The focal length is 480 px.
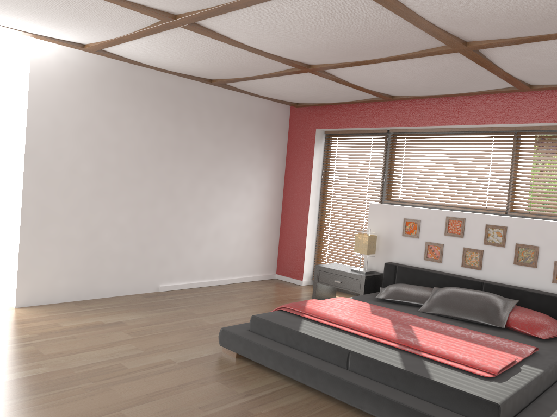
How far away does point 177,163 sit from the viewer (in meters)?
5.48

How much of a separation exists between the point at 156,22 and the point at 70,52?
156 centimetres

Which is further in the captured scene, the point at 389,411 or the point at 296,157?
the point at 296,157

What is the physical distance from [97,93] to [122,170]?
2.62 ft

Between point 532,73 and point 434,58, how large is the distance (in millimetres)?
799

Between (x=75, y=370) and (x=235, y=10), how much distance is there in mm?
2513

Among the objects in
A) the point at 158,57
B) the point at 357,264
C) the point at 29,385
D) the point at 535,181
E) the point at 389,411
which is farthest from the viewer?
the point at 357,264

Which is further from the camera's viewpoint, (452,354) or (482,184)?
(482,184)

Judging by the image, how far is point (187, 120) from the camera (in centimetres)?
553

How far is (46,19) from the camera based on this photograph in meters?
3.34

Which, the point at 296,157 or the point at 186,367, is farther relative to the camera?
the point at 296,157

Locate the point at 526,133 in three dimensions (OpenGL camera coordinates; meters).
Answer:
(2.45, 0.74, -4.76)

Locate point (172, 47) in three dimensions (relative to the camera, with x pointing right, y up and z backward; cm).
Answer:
(-85, 130, -387)

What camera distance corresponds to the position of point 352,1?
269cm

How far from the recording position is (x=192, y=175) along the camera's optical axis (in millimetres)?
5644

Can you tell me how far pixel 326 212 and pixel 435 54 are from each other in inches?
126

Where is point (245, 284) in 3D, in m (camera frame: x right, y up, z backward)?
(-0.43, -0.98, -6.26)

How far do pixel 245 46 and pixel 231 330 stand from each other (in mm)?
2182

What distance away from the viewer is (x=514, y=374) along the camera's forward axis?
9.39ft

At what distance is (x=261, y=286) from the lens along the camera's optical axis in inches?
243

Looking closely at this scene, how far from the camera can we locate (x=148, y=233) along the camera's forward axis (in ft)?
17.4

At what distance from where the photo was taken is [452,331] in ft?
11.7

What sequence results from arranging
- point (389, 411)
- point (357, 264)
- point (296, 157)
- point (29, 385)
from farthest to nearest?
point (296, 157) → point (357, 264) → point (29, 385) → point (389, 411)
